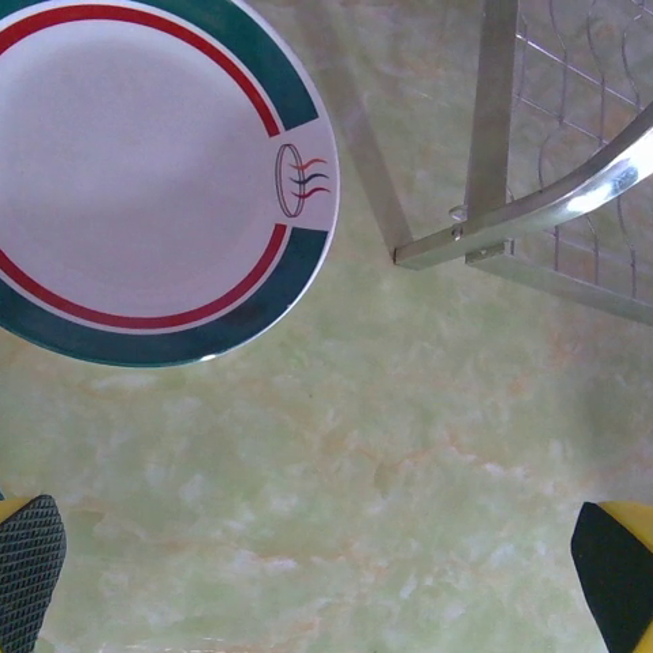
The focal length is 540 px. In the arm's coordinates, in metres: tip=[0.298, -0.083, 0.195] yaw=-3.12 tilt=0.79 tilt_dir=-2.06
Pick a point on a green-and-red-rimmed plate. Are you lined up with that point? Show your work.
Green-and-red-rimmed plate: at (112, 169)
Where the gripper would land if it went straight down: (153, 439)
Error right in the image ≈ -0.028 m
Error up in the image ≈ 0.128 m
Image right, in the arm's axes = (cos(yaw), sin(yaw)) = (cos(-3.12), sin(-3.12)) = (-1.000, -0.022)
Image up, in the arm's axes = (-sin(yaw), cos(yaw)) = (0.022, -1.000)
Move = error right × image right + error up × image up = -0.028 × (-1.000, -0.022) + 0.128 × (0.022, -1.000) = (0.031, -0.127) m
New position = tip + move = (0.298, -0.083) + (0.031, -0.127) = (0.329, -0.210) m
Distance to move = √(0.031² + (-0.127)²) = 0.131 m
Lined up (within 0.02 m)? 0.131 ≥ 0.02, so no
